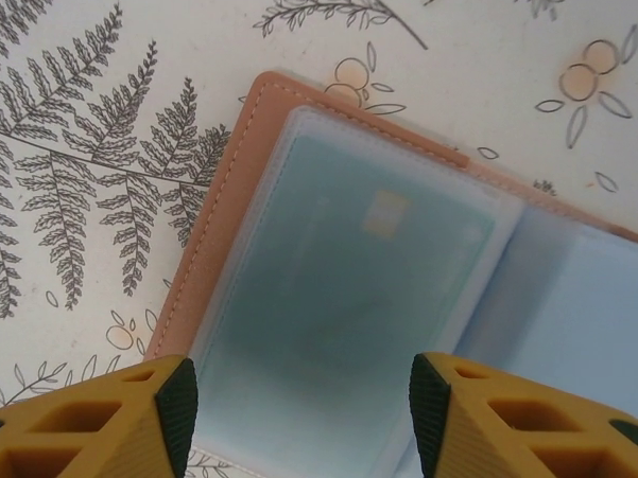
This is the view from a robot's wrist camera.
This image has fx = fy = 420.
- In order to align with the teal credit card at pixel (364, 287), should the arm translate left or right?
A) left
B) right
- B
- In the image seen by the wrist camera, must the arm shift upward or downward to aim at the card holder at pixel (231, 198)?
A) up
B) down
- A
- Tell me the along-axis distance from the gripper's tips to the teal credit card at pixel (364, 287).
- 2.0 cm
